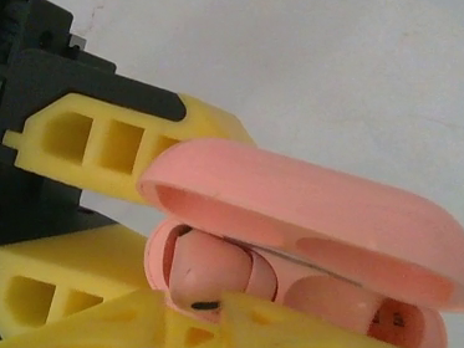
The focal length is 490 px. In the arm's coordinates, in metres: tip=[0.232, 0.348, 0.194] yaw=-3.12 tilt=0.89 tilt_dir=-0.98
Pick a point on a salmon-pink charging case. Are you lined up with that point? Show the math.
Salmon-pink charging case: pixel (383, 287)
Spot straight below the gripper: (193, 312)
Error right in the picture ≈ 0.033 m
Error up in the picture ≈ 0.005 m
Picture right, in the arm's axes = (cos(yaw), sin(yaw)) = (cos(-3.12), sin(-3.12)) = (-1.000, -0.022)
Picture up, in the arm's axes = (-sin(yaw), cos(yaw)) = (0.022, -1.000)
Move = error right × picture right + error up × picture up = 0.033 × (-1.000, -0.022) + 0.005 × (0.022, -1.000) = (-0.033, -0.006) m
Goal = tip + move = (0.232, 0.348) + (-0.033, -0.006) = (0.199, 0.342) m
Length of the move = √((-0.033)² + (-0.006)²) = 0.034 m
Lined up (within 0.02 m)? 0.034 ≥ 0.02, so no
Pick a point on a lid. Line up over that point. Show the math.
Lid: pixel (367, 231)
Spot straight below the gripper: (193, 312)
Error right in the picture ≈ 0.035 m
Error up in the picture ≈ 0.014 m
Picture right, in the arm's axes = (cos(yaw), sin(yaw)) = (cos(-3.12), sin(-3.12)) = (-1.000, -0.022)
Picture up, in the arm's axes = (-sin(yaw), cos(yaw)) = (0.022, -1.000)
Move = error right × picture right + error up × picture up = 0.035 × (-1.000, -0.022) + 0.014 × (0.022, -1.000) = (-0.035, -0.015) m
Goal = tip + move = (0.232, 0.348) + (-0.035, -0.015) = (0.197, 0.333) m
Length of the move = √((-0.035)² + (-0.015)²) = 0.038 m
Lined up before the move (within 0.02 m)? 0.038 ≥ 0.02, so no
